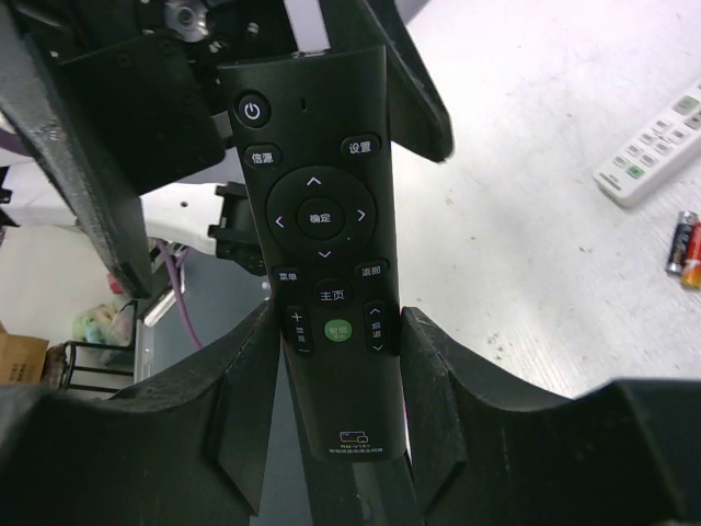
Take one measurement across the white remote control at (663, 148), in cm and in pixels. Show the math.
Physical size ≈ 3.7 cm
Edge pixels: (644, 127), (679, 166)
Apparent size = √((679 - 644)² + (166 - 127)²) = 52 px
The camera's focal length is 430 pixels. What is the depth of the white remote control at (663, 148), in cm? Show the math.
Depth = focal length × physical size / apparent size = 430 × 3.7 / 52 = 30.6 cm
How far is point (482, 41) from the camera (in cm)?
47.5
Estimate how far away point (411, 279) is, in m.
0.444
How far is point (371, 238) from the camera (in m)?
0.121
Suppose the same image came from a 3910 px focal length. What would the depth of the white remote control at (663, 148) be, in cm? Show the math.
Depth = focal length × physical size / apparent size = 3910 × 3.7 / 52 = 278.2 cm
